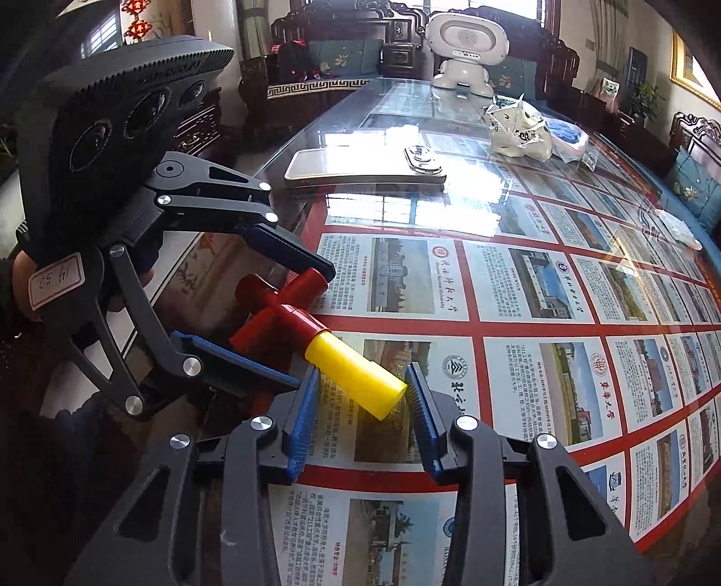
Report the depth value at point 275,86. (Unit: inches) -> 47.2 inches
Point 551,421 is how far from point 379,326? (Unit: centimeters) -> 11.2 centimeters
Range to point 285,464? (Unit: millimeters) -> 65 millimeters
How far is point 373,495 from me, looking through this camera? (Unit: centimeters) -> 10.0 centimeters
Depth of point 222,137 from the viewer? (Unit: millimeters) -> 1125 millimeters
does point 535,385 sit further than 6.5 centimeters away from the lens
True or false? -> True
